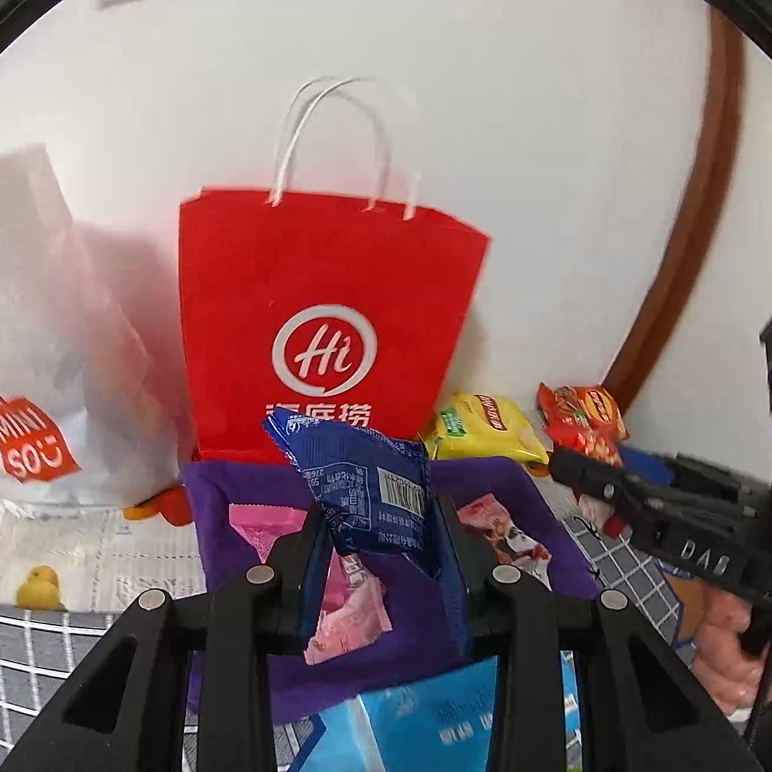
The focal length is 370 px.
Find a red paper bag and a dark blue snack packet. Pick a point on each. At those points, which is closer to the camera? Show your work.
Red paper bag: at (323, 291), depth ≈ 25.3 cm
Dark blue snack packet: at (363, 481), depth ≈ 10.6 cm
Comparison: 10.6 < 25.3
Answer: dark blue snack packet
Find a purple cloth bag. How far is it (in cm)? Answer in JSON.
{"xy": [513, 481], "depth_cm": 39.9}
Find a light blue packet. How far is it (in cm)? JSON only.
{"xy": [418, 724], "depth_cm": 15.7}
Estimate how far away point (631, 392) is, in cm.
59.1
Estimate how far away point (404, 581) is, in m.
0.30
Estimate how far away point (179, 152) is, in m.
0.22
